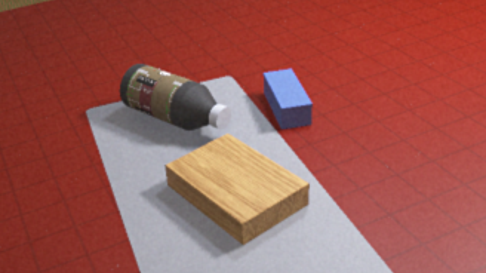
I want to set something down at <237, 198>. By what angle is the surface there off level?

0°.

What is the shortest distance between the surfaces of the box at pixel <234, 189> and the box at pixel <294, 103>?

0.083 meters.

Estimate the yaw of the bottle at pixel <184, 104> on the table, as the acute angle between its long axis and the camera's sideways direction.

37°.

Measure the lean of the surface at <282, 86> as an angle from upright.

89°.

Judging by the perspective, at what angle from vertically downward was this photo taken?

56°.

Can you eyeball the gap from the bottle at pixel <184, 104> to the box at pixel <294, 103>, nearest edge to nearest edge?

0.064 meters.

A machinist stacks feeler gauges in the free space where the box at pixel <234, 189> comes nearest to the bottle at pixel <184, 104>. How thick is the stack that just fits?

0.024 meters.

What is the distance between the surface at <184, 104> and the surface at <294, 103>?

0.142 meters.

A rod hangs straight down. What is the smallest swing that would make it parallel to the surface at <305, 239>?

90°.

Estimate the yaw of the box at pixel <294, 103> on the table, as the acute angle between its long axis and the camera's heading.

10°.

